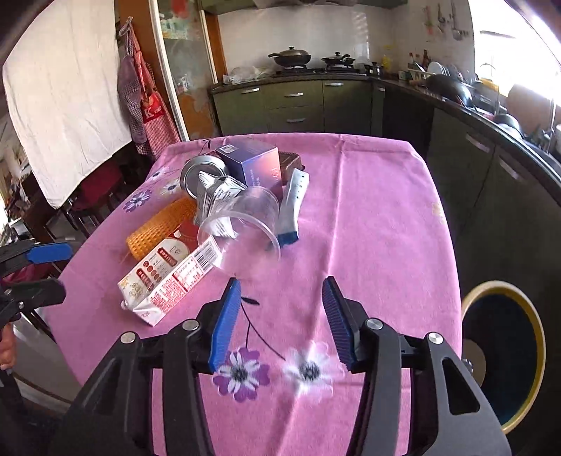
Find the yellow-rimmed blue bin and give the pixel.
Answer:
[498,285]

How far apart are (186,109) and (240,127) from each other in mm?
581

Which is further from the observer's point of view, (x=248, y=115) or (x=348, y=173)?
(x=248, y=115)

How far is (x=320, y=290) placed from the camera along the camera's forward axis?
0.638ft

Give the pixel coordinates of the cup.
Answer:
(245, 221)

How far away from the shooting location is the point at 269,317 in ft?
0.597

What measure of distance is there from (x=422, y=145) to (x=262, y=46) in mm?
1746

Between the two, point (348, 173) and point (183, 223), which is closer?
point (183, 223)

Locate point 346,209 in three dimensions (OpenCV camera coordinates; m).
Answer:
(0.088, -0.028, 0.272)

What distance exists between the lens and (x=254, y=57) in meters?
1.596

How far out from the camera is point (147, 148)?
1.166 metres

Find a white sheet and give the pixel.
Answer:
(67,95)

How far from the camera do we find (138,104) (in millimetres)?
918

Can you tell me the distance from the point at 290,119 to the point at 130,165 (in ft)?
4.871

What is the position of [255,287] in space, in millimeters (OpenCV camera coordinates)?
(-23, 55, 207)

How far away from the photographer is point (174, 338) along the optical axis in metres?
0.067

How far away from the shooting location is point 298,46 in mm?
1486

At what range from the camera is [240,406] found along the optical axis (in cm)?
12.6

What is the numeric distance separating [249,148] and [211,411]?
0.286 meters

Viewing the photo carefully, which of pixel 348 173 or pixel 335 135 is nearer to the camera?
pixel 348 173
